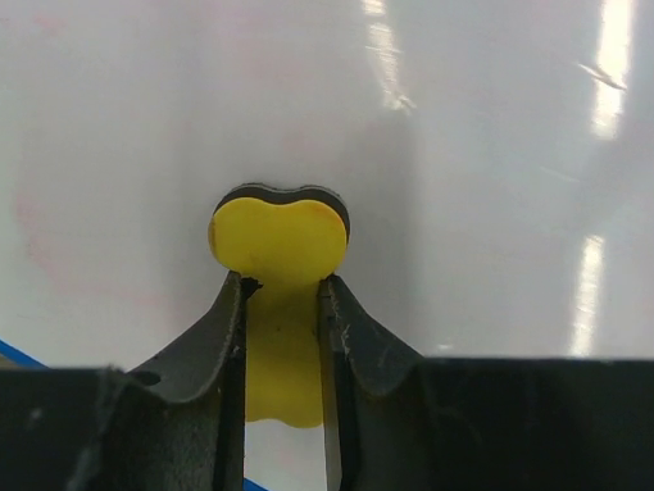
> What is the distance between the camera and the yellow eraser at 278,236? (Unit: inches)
5 inches.
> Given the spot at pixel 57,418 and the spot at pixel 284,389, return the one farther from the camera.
The spot at pixel 284,389.
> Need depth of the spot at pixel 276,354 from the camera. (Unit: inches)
6 inches.
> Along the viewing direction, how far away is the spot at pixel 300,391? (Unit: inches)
6 inches.
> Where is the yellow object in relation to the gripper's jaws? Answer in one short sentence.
The yellow object is between the gripper's two dark jaws.
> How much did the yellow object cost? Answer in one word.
Unknown
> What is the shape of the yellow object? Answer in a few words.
Bone-like with rounded lobes
